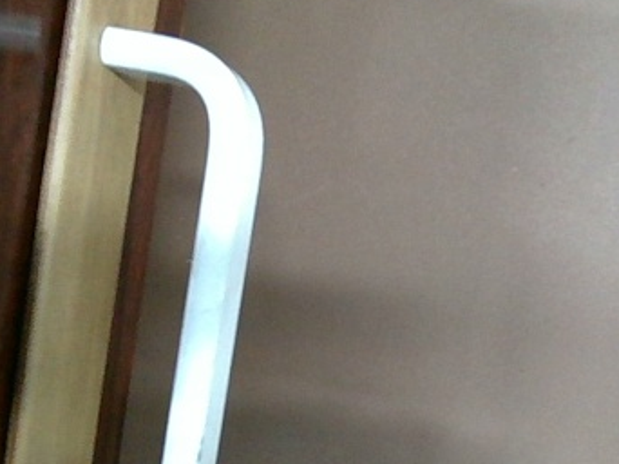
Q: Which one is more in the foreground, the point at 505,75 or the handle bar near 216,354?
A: The handle bar near 216,354
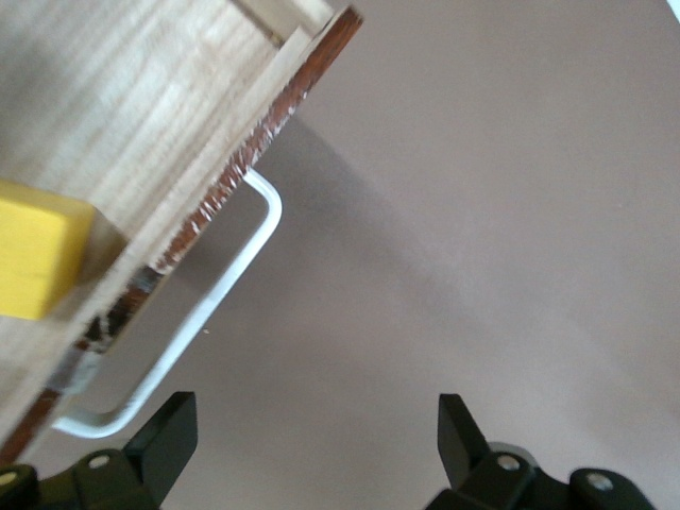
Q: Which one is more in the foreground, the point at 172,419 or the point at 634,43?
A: The point at 172,419
